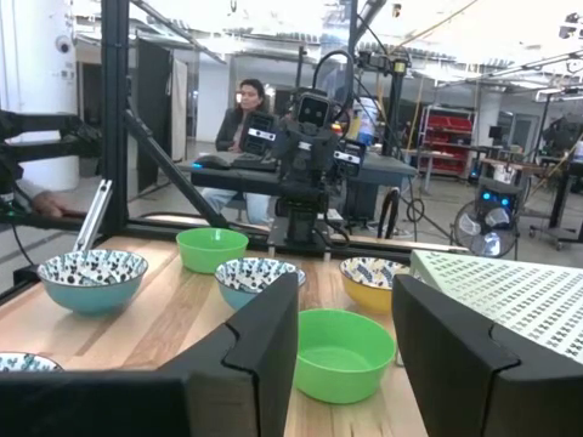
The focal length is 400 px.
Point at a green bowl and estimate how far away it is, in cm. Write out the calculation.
Location: (204, 256)
Opposite edges: (180, 251), (244, 251)
Apparent span = 244 − 180 = 64 px
True span ≈ 10.1 cm
Depth = focal length × true span ÷ apparent span = 400 × 10.1 ÷ 64 = 63.1 cm
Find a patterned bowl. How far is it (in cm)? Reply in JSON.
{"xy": [245, 274], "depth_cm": 56.5}
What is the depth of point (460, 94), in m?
4.758
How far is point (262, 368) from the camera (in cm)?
6.2
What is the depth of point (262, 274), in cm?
57.2
